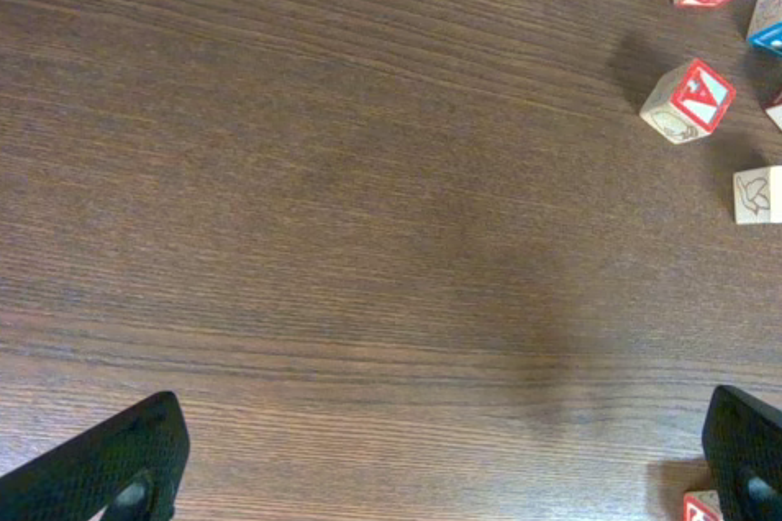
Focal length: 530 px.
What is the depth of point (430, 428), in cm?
27.7
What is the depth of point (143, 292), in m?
0.25
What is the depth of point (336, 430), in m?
0.27
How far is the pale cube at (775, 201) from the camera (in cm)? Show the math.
Real size ≈ 2.9 cm
Endpoints: (775, 167), (776, 222)
Size in the image = √((776 - 775)² + (222 - 167)²) = 55 px
Depth = focal length · real size / size in the image = 530 · 2.9 / 55 = 27.9 cm
